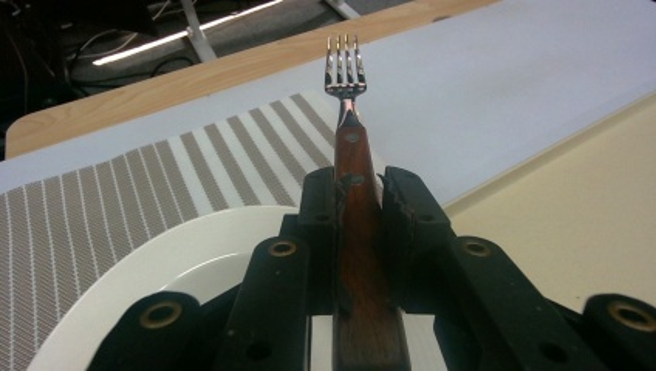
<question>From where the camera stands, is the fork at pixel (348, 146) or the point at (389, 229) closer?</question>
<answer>point at (389, 229)</answer>
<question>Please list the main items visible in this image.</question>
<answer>Fork, black gripper, white plate, striped placemat, table</answer>
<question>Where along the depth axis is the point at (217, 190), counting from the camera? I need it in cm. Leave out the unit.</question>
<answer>26.7</answer>
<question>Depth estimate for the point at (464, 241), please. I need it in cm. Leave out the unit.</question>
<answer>7.4</answer>
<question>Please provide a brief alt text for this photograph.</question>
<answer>Black gripper holding a wooden-handled fork</answer>
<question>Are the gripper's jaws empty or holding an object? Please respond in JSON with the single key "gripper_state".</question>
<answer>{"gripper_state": "holding an object"}</answer>
